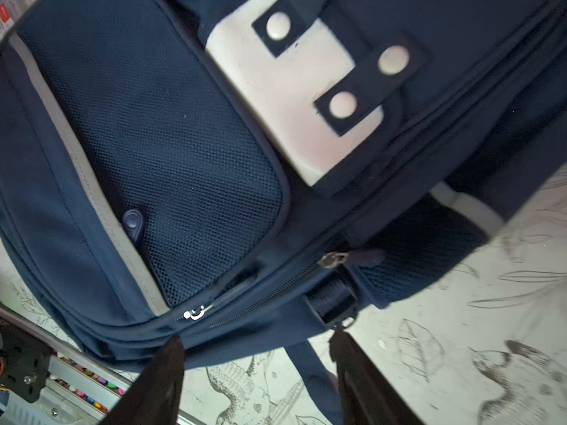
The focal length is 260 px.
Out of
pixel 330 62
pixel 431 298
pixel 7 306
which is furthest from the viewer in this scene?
pixel 7 306

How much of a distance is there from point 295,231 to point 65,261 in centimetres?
14.6

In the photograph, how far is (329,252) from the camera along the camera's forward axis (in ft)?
0.486

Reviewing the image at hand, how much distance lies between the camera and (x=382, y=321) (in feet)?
0.779

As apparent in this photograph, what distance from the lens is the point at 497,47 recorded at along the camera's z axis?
136 millimetres

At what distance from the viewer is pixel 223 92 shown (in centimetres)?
14.9

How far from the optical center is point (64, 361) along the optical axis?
304 mm

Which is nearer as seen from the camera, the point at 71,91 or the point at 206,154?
the point at 206,154

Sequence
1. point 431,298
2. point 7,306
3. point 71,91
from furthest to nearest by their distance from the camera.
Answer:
1. point 7,306
2. point 431,298
3. point 71,91

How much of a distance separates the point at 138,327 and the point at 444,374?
241 millimetres

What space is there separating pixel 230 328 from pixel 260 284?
39 millimetres

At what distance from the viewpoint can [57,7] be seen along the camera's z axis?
0.560 ft

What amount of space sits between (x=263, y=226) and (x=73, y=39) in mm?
196

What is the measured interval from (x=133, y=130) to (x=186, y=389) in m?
0.255

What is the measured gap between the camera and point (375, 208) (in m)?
0.151

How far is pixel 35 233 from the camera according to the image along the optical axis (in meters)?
0.151

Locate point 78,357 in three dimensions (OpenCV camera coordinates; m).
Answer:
(-0.253, 0.168, 0.299)

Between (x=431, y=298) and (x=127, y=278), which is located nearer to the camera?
(x=127, y=278)

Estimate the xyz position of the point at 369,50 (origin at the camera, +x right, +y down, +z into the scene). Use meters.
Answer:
(0.045, -0.082, 0.142)

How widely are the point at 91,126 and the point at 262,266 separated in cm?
15.3

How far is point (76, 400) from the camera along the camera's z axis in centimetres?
30.1

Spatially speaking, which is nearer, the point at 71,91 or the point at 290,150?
the point at 290,150

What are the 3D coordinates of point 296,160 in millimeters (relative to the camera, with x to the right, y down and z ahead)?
(6, -27, 144)
